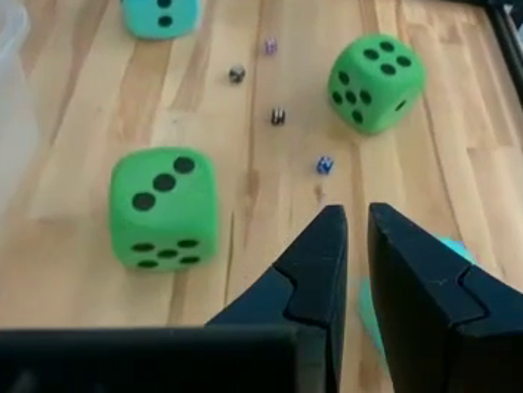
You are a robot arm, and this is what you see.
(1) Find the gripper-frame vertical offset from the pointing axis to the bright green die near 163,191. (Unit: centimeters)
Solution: down by 10.3
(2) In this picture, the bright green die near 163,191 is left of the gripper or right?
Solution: left
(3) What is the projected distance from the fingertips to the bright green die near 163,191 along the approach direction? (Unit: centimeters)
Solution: 23.5
